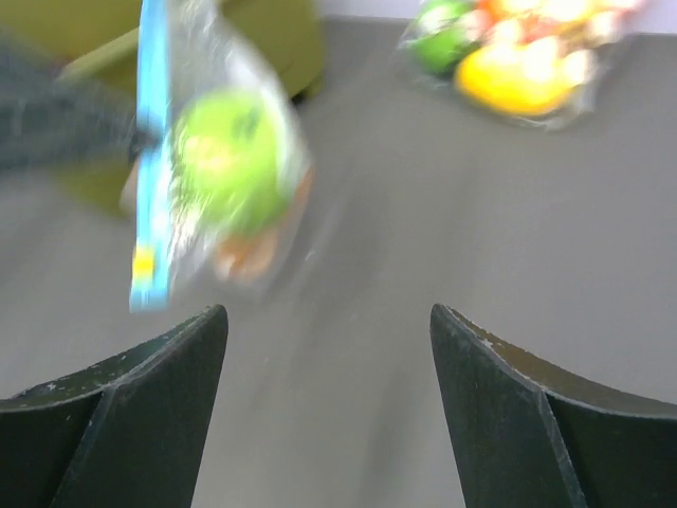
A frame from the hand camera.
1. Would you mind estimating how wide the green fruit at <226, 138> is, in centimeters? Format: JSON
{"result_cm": 5.2}
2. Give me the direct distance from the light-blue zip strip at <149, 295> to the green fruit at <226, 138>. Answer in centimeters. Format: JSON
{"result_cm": 8.8}
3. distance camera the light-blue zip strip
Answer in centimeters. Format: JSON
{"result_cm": 18.8}
